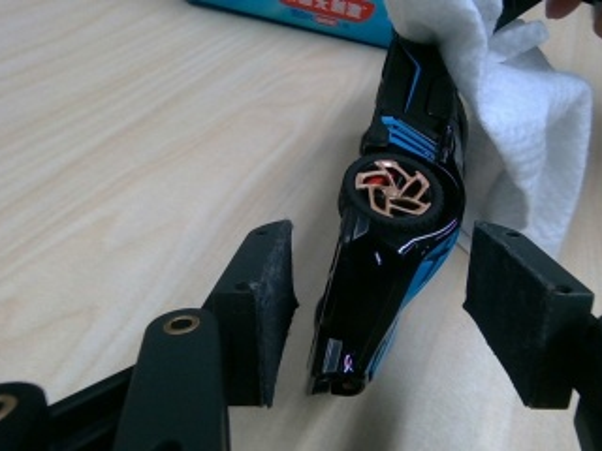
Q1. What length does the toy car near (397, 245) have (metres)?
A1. ~0.091 m

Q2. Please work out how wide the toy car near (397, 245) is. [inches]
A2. ~1.0 in

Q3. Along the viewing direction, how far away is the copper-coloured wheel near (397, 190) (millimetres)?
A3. ~83 mm

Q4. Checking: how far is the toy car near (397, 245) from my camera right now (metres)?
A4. ~0.078 m

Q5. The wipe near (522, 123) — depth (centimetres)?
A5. ~12.2 cm

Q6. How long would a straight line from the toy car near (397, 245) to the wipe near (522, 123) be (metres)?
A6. ~0.071 m

